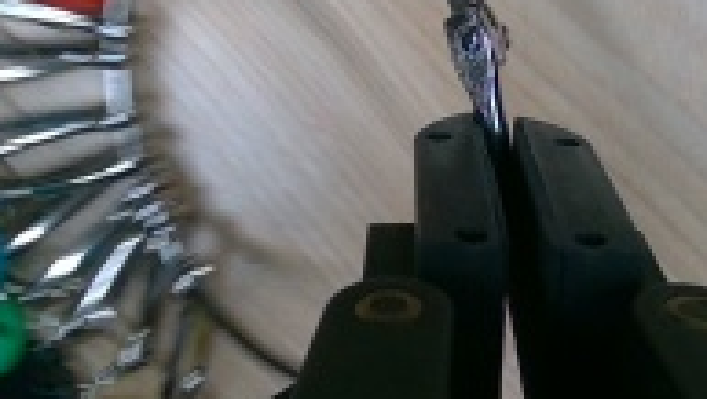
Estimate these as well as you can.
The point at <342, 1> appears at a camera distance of 15cm.
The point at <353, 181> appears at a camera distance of 16cm.
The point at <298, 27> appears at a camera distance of 15cm.
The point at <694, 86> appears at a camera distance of 15cm.
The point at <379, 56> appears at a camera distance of 16cm.
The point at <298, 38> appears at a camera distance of 16cm.
